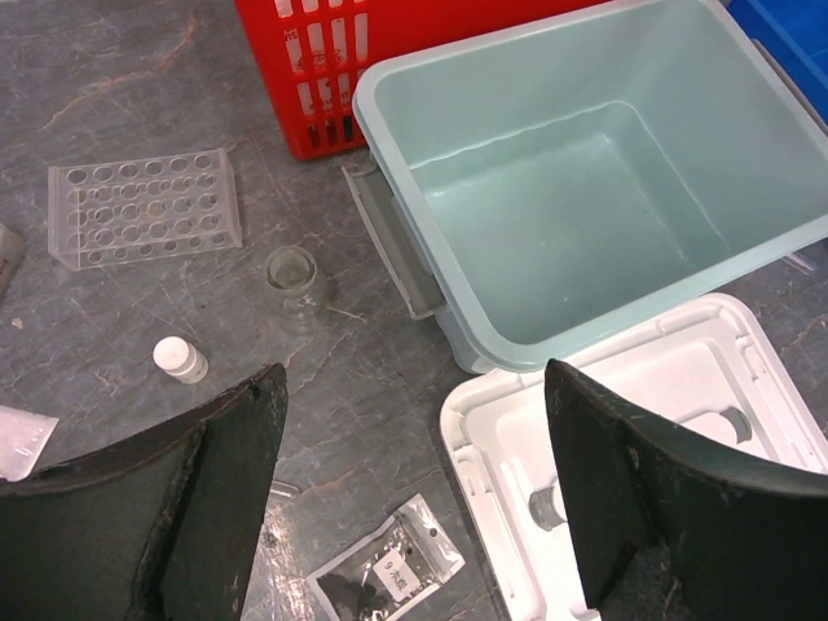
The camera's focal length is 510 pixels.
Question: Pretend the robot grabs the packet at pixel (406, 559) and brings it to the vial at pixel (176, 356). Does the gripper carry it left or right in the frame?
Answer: Left.

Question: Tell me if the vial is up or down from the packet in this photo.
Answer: Up.

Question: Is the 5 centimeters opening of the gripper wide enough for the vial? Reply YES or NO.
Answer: YES.

